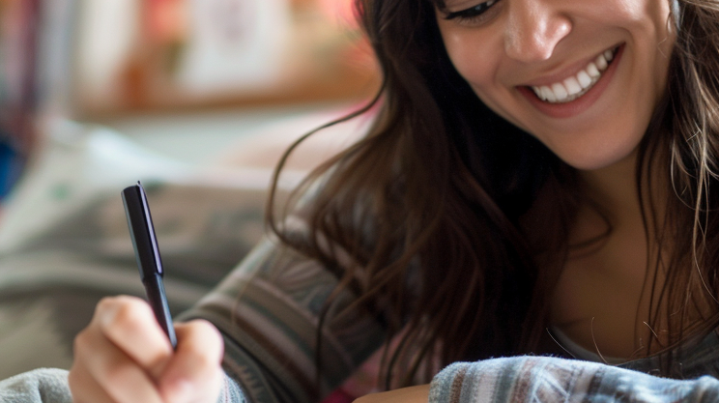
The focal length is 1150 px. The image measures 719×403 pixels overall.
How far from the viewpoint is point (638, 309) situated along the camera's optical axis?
0.93 meters

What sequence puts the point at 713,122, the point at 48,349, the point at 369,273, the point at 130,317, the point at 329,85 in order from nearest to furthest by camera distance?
the point at 130,317 → the point at 713,122 → the point at 369,273 → the point at 48,349 → the point at 329,85

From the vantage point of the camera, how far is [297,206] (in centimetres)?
107

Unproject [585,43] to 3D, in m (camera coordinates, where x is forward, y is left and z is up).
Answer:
(0.88, -0.17, 0.12)

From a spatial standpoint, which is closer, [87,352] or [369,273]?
[87,352]

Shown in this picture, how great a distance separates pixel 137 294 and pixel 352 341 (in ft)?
1.15

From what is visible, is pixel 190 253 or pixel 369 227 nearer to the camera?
pixel 369 227

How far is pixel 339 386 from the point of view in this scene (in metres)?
1.02

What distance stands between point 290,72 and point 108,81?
69 cm

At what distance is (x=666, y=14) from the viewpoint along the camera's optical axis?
0.87 m

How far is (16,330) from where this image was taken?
126 cm

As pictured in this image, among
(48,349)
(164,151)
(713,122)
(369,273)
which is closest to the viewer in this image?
(713,122)

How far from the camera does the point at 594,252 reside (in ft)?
3.30

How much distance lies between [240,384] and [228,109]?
1509 mm

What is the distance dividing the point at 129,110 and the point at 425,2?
1847 millimetres

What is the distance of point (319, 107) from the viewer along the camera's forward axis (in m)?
2.10

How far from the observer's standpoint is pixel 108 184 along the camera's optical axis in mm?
1469

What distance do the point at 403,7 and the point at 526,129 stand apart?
144 millimetres

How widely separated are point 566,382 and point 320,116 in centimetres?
100

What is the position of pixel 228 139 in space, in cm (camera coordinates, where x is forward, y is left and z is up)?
(237, 27, 13)

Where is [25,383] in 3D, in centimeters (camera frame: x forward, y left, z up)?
(81, 23, -13)

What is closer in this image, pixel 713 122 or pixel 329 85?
pixel 713 122

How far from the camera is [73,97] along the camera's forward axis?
282 cm
